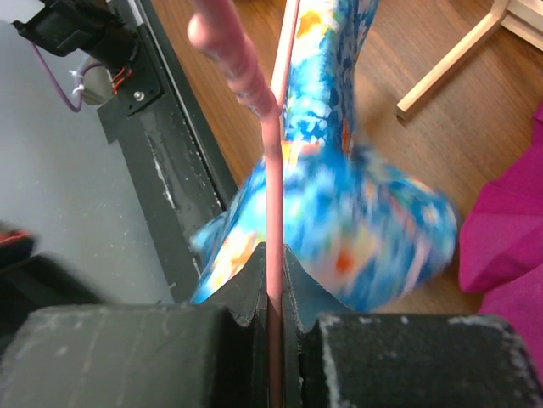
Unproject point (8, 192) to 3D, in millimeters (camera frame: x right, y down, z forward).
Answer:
(-458, -28, 560)

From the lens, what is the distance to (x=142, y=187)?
0.469 metres

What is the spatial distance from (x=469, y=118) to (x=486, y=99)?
25 millimetres

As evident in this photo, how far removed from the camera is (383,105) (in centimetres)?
37.6

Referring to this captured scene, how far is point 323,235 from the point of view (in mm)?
177

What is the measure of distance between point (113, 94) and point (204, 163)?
0.203 metres

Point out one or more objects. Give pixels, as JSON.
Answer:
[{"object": "skirt", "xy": [356, 204]}]

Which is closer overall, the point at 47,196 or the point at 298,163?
the point at 298,163

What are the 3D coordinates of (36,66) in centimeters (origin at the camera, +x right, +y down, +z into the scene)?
(-42.5, -25.0, 57.8)

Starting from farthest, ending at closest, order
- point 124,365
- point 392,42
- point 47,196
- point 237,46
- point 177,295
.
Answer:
point 47,196, point 177,295, point 392,42, point 237,46, point 124,365

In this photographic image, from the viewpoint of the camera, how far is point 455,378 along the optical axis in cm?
2.9

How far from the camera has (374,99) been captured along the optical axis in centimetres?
37.9

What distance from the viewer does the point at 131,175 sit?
0.478m

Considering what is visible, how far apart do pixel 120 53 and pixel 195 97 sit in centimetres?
12.8

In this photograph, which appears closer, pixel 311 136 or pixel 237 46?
pixel 237 46

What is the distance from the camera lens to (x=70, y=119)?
0.534 m

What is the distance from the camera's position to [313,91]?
0.619ft

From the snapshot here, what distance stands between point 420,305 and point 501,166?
161 mm
